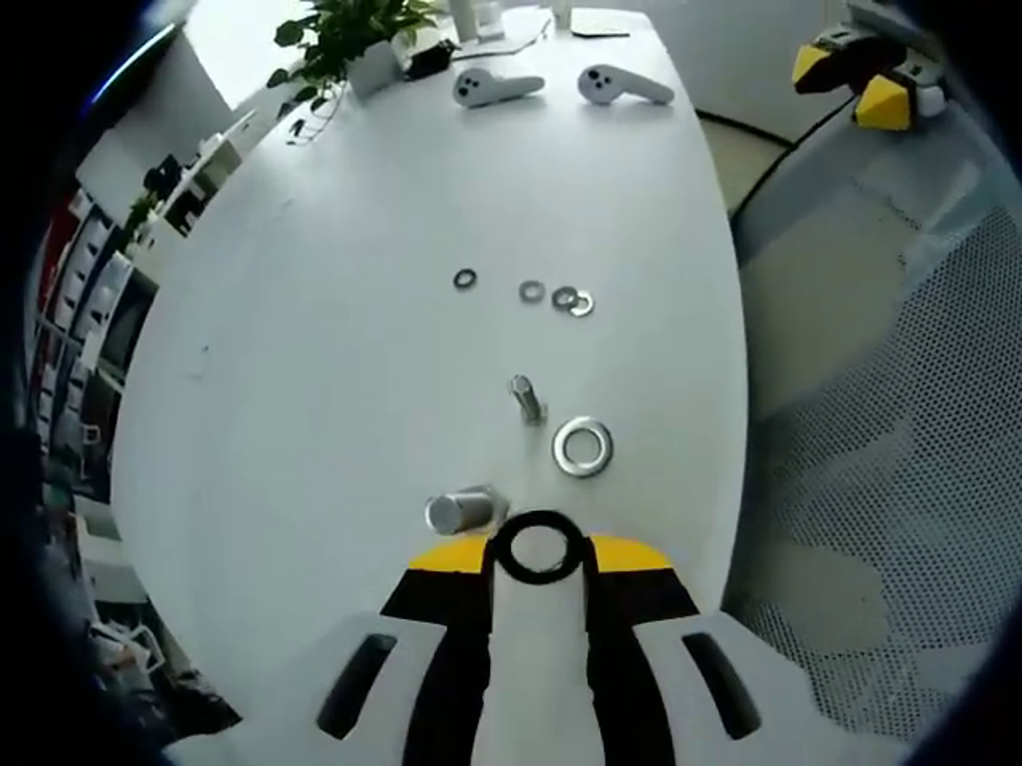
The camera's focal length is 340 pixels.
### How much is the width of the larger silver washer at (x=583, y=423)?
Around 3.6 centimetres, I'd say.

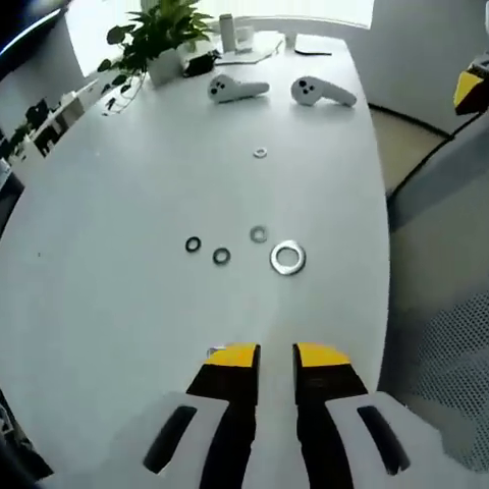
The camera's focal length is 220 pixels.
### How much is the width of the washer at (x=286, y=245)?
Around 3.6 centimetres, I'd say.

